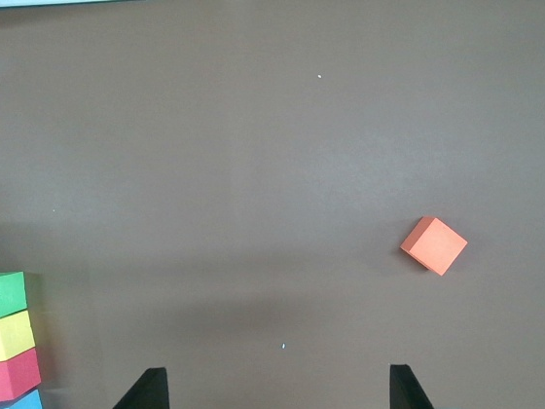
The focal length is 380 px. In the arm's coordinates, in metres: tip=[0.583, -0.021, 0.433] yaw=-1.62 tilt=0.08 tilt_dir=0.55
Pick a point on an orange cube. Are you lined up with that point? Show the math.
Orange cube: pixel (432, 243)
Spot straight below the gripper: (307, 259)
Offset right in the image ≈ 0.179 m
Offset up in the image ≈ 0.027 m
Image right, in the arm's axes = (cos(yaw), sin(yaw)) = (cos(-1.62), sin(-1.62)) = (-0.049, -0.999)
Image up, in the arm's axes = (-sin(yaw), cos(yaw)) = (0.999, -0.049)
Move = offset right * image right + offset up * image up = 0.179 * (-0.049, -0.999) + 0.027 * (0.999, -0.049) = (0.018, -0.180) m
New position = tip + move = (0.583, -0.021) + (0.018, -0.180) = (0.601, -0.201) m
Distance to move = sqrt(0.018^2 + (-0.180)^2) = 0.181 m
Lined up (within 0.02 m)? 0.181 >= 0.02, so no
